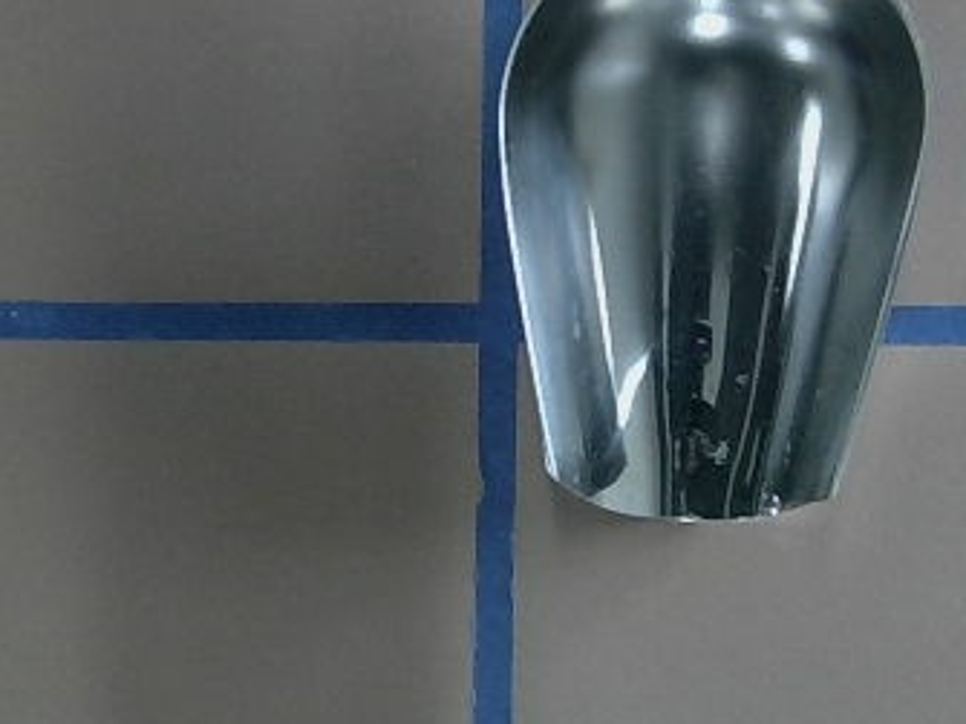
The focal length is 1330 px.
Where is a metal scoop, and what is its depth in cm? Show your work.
Location: (713, 85)
Opposite edges: (514, 50), (915, 50)
Apparent span = 915 - 514 = 401 px
Actual span: about 9.0 cm
Depth = focal length * actual span / apparent span = 1330 * 9.0 / 401 = 29.9 cm
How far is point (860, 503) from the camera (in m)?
0.338
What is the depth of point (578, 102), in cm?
31.1
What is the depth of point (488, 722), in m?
0.340
